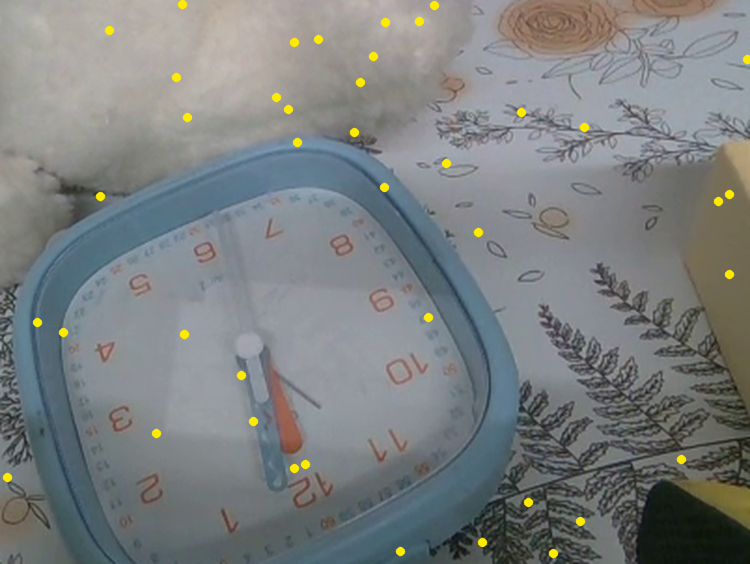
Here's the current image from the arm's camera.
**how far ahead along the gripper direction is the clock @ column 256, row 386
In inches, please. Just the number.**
1.9

